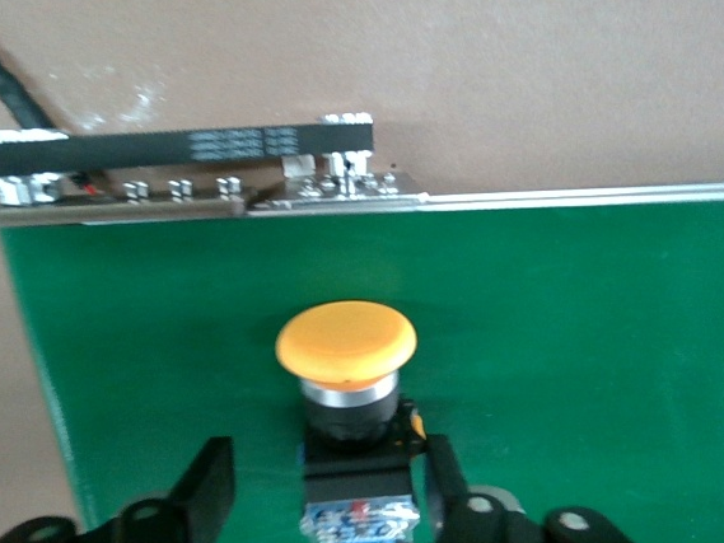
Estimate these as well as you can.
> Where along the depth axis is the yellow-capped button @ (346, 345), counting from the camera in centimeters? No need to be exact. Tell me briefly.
14 cm from the camera.
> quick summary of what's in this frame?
A mushroom-shaped button sits in front of a green panel, with black gripper parts at the bottom edge and a black belt on a metal rail above.
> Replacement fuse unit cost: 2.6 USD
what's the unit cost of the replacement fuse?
The replacement fuse costs 2.6 USD per unit.
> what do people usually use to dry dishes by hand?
a dish towel
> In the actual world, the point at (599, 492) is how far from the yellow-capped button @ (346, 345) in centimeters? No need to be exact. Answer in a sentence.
My estimate is 12 cm.
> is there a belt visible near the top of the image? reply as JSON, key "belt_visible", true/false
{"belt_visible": true}
